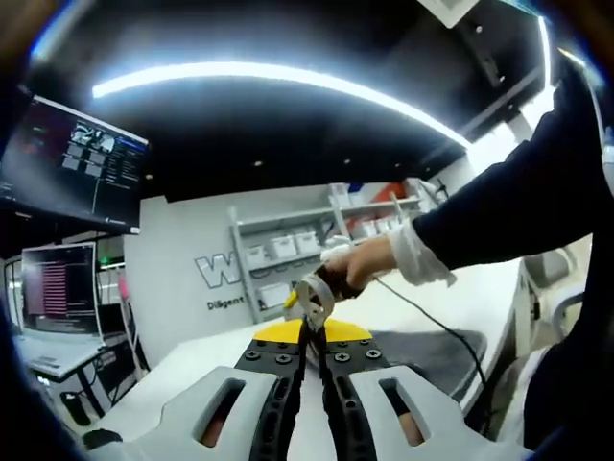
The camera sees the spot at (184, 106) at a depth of 1.61 meters.
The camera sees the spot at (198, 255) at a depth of 2.58 meters.
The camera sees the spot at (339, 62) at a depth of 1.81 meters.
